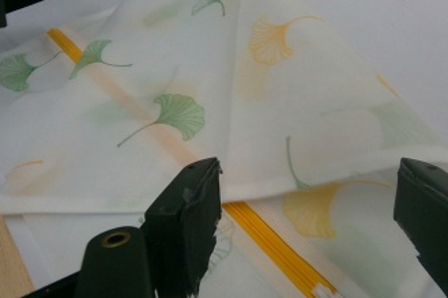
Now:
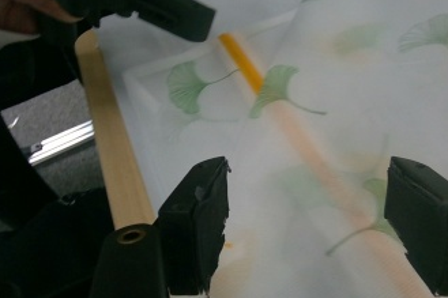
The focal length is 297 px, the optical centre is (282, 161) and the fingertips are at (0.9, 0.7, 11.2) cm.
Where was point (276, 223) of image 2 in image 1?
[83, 139]
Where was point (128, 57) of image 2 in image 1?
out of view
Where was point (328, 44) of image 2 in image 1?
[140, 21]
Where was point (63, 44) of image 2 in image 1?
out of view
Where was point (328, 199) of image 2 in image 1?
[127, 115]
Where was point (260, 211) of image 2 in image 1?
[71, 135]
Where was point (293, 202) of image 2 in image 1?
[100, 122]
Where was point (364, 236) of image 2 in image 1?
[149, 129]
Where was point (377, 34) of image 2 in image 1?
[178, 7]
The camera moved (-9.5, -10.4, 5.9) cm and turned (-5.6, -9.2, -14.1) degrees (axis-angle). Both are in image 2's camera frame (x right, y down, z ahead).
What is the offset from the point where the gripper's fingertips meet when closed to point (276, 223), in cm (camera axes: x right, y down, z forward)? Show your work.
Same point in image 1: (83, 139)
Lens distortion: small
With the camera's turn undone = (83, 139) rotated by (5.6, 9.2, 14.1) degrees = (156, 74)
Shift in y = 74 - 223 = -149 px
Pixels from centre = 74 - 161 = -87 px
Depth = (focal length * move down - pixels from centre * move ahead) / shift = (297 * (-10.4) - (-87) * 5.9) / (-149) = (-3088.8 - (-513.3)) / (-149) = -2575.5 / (-149) = 17.3 cm
Right of the camera = (x - centre x) * depth / focal length = (276 - 282) * 17.3 / 297 = -0.3 cm
Down from the camera = (y - centre y) * depth / focal length = (223 - 161) * 17.3 / 297 = 3.6 cm
From the fingertips = (right, down, depth) - fingertips = (-0.3, 3.6, 17.3) - (0.9, 0.7, 11.2) = (-1.2, 2.9, 6.1) cm
Between the fingers? no
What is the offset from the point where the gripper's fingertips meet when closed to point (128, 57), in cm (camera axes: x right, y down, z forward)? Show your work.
Same point in image 1: out of view, so can't triangulate
Estimated depth ≈ 26.3 cm
Right of the camera ≈ -13.8 cm
Down from the camera ≈ -9.3 cm
From the fingertips = (right, down, depth) - fingertips = (-13.8, -9.3, 26.3) - (0.9, 0.7, 11.2) = (-14.7, -10.0, 15.1) cm
Between the fingers? no
